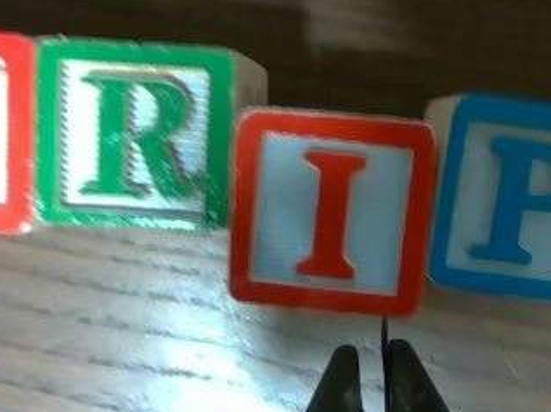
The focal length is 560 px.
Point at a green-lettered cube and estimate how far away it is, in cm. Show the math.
Position in the image: (141, 103)
Edges: (38, 130), (230, 140)
Apparent size = √((230 − 38)² + (140 − 130)²) = 192 px
Real size ≈ 2.8 cm
Distance from the camera = focal length × real size / apparent size = 560 × 2.8 / 192 = 8.2 cm
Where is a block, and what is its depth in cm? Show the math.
Position in the image: (333, 168)
Edges: (322, 309), (339, 114)
Apparent size = √((339 − 322)² + (309 − 114)²) = 196 px
Real size ≈ 2.9 cm
Distance from the camera = focal length × real size / apparent size = 560 × 2.9 / 196 = 8.3 cm
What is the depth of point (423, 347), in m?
0.119
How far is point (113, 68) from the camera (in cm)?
8.1
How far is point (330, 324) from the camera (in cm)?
11.8
